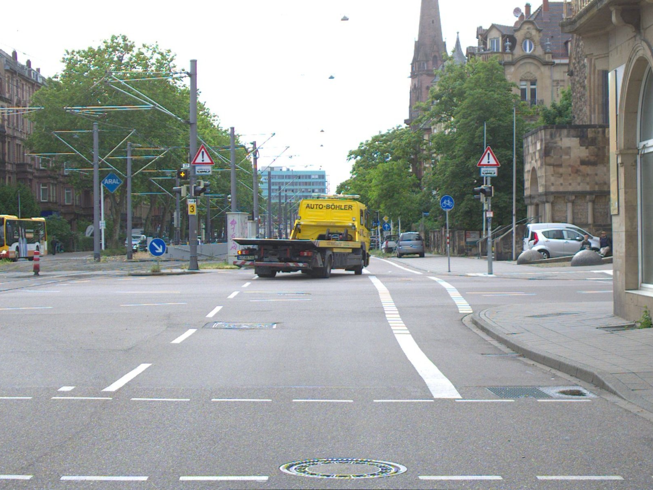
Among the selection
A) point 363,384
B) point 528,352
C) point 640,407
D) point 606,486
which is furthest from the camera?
point 528,352

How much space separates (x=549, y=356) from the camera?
671 inches

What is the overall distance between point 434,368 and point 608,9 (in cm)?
732

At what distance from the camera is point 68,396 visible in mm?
12498

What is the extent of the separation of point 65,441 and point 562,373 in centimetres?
700

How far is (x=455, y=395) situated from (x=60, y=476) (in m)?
5.31

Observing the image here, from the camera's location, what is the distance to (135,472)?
335 inches

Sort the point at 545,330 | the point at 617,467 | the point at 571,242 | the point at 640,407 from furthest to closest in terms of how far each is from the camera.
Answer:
the point at 571,242 > the point at 545,330 > the point at 640,407 > the point at 617,467

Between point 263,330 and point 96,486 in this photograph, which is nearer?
point 96,486

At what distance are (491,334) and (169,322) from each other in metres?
5.28

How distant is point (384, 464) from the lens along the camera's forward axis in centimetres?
882

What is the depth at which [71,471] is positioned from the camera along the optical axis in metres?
8.54

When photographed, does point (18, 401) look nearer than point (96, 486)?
No

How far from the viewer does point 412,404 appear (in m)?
12.1

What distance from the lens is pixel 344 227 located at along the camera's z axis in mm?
48805

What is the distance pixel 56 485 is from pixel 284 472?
139 cm

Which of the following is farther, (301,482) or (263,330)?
(263,330)

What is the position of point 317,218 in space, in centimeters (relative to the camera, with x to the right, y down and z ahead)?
(-32, -91, 4882)

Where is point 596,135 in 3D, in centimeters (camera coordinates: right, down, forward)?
(1390, -558, 7176)

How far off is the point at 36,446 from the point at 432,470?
2.74 metres

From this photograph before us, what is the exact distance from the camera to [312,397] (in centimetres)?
1265

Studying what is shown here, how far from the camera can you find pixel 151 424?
1063 cm

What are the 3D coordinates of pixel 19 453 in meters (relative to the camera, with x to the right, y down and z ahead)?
(-2.00, 1.35, 9.15)
